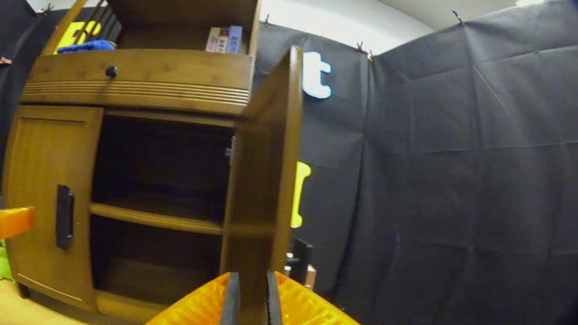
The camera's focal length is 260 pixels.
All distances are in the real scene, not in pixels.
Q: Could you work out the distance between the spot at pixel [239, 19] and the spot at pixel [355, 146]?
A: around 31.7 in
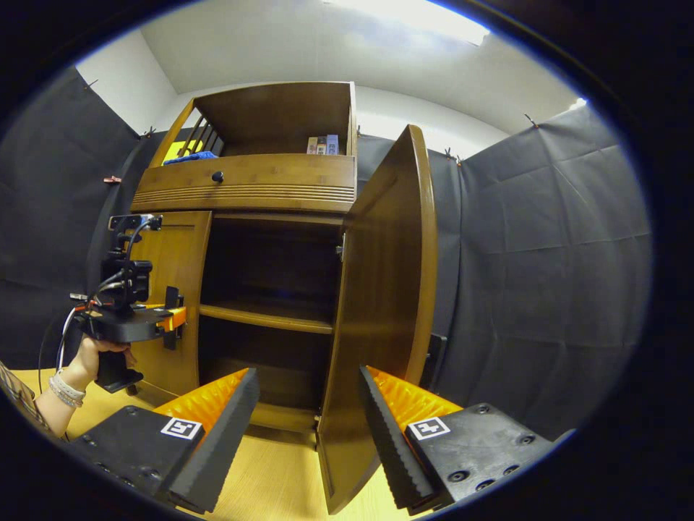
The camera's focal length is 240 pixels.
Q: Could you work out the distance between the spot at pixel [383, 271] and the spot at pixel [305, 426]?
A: around 18.2 in
